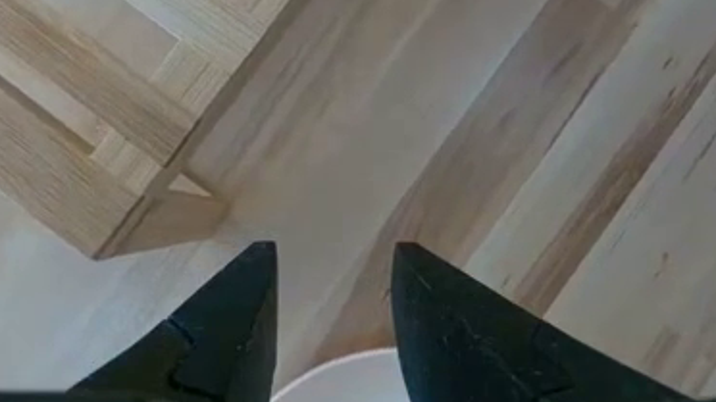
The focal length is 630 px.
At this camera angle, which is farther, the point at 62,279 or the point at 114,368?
the point at 62,279

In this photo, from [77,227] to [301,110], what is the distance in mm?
185

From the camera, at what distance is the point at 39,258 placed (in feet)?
1.000

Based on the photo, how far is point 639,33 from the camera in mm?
328

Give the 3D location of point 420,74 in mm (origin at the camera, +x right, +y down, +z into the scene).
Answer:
(31, -65, 321)

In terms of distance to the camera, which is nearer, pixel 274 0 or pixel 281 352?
pixel 274 0

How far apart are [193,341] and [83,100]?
98 millimetres

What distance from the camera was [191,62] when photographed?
146mm

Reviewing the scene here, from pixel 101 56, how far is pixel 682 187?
0.943ft

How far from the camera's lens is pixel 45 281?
0.999ft

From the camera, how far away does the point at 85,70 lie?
14.5cm

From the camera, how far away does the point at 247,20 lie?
0.484ft

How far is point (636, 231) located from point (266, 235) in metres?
0.182

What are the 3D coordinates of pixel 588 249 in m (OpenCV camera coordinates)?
(0.111, 0.023, 0.322)

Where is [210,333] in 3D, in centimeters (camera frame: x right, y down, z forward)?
(-1.7, 1.5, 7.0)

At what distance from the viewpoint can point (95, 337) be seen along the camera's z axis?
1.001ft

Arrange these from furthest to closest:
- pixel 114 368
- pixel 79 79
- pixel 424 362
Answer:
pixel 79 79, pixel 424 362, pixel 114 368

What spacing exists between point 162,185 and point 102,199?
16mm

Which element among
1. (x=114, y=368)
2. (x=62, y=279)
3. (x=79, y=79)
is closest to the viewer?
(x=114, y=368)

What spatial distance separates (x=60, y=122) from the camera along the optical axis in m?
0.144

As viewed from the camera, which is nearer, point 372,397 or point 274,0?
point 274,0

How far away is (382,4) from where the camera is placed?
32.1 cm

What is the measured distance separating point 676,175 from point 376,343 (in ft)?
0.558
